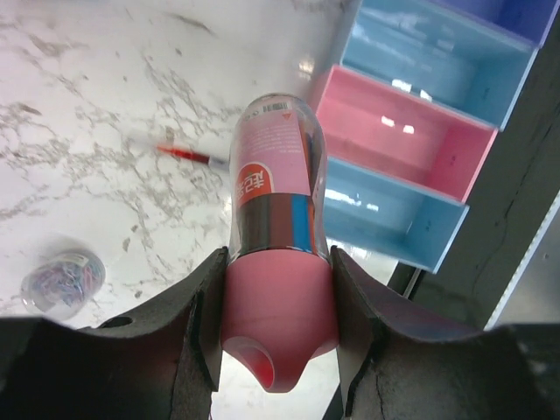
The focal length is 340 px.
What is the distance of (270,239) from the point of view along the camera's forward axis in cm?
12.5

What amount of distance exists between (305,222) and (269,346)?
4.8 centimetres

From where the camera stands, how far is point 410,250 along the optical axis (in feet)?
1.255

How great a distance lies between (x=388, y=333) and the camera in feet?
0.207

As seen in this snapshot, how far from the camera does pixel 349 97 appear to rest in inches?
14.31

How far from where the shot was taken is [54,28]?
1.058ft

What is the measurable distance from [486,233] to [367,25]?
0.281 metres

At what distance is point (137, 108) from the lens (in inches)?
13.67

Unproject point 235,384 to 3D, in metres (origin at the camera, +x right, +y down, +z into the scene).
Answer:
(-0.063, 0.223, 0.438)

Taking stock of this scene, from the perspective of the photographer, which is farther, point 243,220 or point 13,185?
point 13,185

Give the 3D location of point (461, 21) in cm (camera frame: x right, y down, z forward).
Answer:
(15.4, -16.5, 29.6)

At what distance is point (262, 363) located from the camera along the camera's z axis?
11.1 centimetres

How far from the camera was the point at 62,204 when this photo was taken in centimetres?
36.2

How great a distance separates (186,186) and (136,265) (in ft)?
0.355

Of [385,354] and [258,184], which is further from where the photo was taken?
[258,184]

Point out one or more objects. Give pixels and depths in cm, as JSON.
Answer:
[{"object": "pink cylinder", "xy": [272, 201], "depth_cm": 13.6}]

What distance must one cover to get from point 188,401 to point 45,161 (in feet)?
1.197
